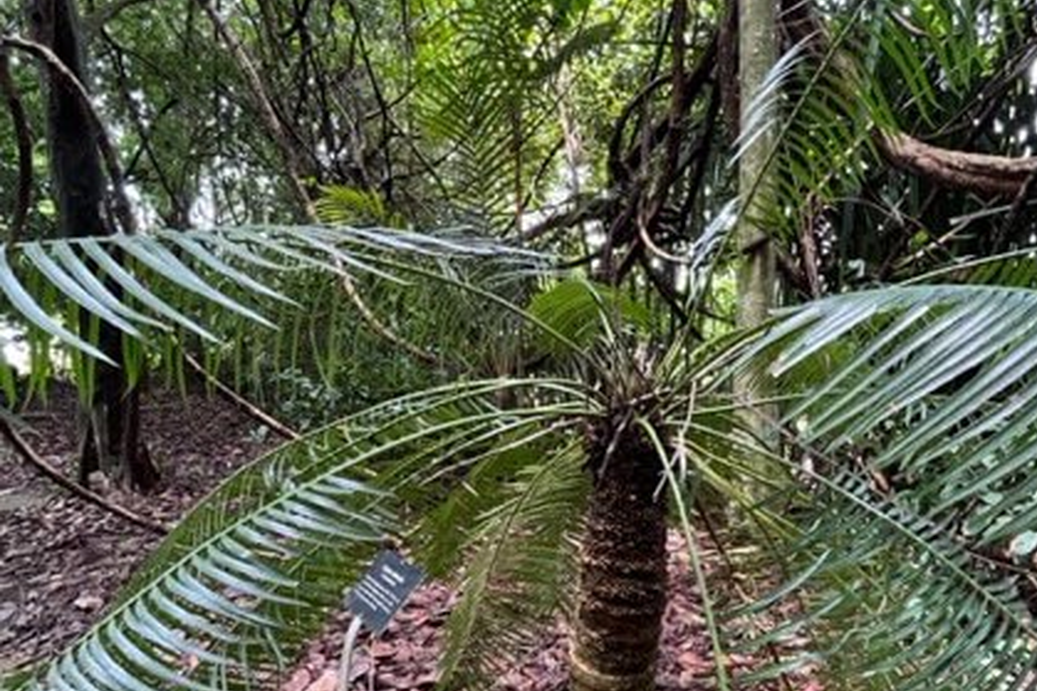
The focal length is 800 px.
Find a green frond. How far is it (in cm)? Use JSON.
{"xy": [511, 553], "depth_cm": 117.2}
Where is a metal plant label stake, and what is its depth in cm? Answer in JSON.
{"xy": [374, 617], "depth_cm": 91.0}
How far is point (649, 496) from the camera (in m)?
0.946
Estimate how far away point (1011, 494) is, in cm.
60.5
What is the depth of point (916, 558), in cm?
79.2
